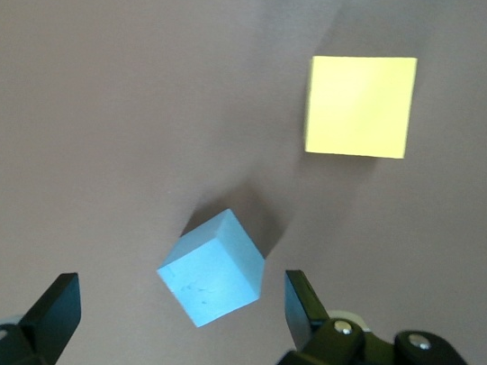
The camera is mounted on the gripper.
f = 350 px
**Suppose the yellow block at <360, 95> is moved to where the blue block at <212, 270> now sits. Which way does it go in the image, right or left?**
Left

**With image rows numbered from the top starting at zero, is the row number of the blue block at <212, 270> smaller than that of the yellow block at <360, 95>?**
No

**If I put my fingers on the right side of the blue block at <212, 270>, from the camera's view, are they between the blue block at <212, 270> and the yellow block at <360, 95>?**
Yes

